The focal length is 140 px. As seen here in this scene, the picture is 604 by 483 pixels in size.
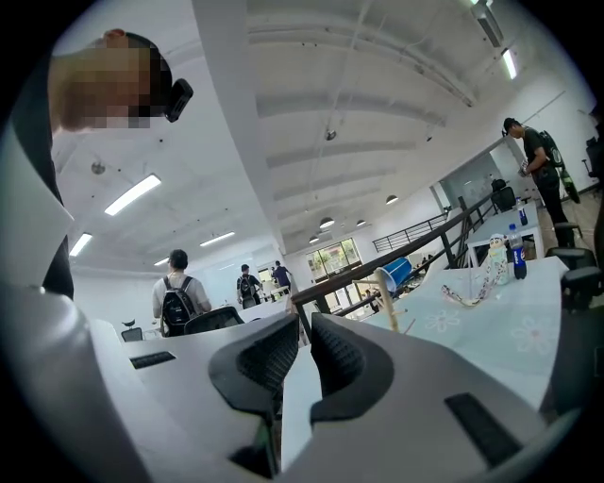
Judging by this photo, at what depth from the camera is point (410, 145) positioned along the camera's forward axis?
374.4 centimetres

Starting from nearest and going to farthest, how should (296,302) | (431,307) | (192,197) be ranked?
(431,307)
(296,302)
(192,197)

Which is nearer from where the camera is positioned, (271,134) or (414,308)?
(414,308)

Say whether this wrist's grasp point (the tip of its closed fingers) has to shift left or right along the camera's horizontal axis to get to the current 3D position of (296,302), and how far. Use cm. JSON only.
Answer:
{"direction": "left", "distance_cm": 5.5}

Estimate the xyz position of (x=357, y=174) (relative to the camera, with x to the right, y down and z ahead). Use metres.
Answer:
(1.808, -2.448, 4.653)

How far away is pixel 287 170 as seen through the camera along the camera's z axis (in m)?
3.42

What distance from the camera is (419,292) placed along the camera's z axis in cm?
71.8

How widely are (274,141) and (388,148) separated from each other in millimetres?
3579

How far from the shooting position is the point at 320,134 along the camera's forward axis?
2645mm

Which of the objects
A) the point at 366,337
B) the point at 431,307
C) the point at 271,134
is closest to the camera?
the point at 366,337

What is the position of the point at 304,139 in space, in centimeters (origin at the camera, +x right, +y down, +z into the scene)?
(-5.0, -222.9, 264.4)

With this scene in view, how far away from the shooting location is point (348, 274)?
93.6 centimetres

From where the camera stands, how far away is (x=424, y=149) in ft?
12.05

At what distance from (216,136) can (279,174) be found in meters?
1.83

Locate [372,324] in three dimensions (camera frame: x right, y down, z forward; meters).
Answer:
(0.345, 0.427, 0.653)

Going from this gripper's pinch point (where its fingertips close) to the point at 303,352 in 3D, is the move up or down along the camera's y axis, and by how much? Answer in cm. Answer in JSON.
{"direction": "down", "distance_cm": 50.5}

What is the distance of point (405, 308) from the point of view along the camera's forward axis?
645 millimetres

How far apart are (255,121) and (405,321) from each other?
5.042 ft

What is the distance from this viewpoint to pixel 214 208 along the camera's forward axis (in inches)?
142.63

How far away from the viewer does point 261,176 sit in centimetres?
147.7

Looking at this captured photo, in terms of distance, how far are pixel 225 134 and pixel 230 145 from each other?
0.895 ft

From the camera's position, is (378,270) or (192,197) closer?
(378,270)

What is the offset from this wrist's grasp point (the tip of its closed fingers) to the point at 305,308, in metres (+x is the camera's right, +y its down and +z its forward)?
(-0.002, 0.381, 0.782)

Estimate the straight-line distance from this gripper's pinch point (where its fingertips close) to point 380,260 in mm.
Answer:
1041

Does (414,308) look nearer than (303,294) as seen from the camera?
Yes

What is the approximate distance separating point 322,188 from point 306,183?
0.62 m

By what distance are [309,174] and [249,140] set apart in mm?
3171
